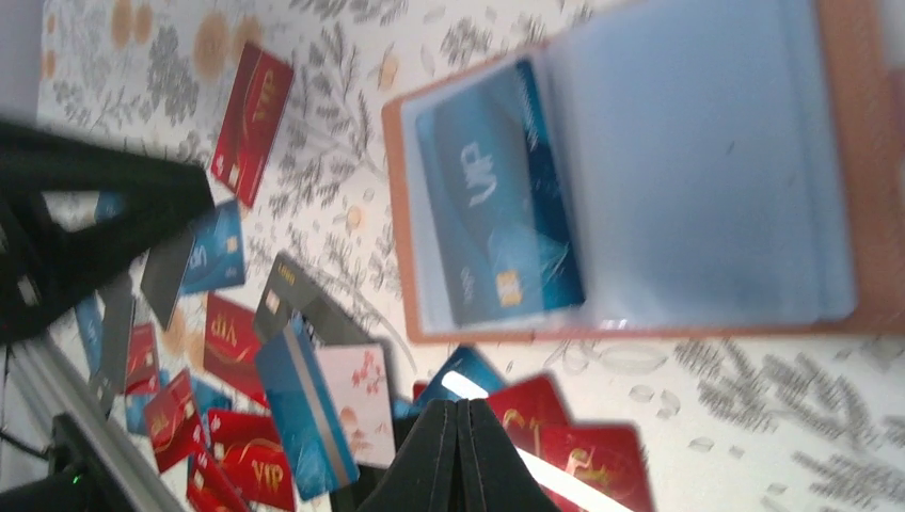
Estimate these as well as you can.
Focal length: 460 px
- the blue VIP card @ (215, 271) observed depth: 29 cm
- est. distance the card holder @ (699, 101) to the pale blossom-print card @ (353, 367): 17 cm
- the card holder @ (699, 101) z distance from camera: 13 cm
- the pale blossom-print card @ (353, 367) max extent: 5 cm
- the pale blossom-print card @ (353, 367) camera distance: 22 cm
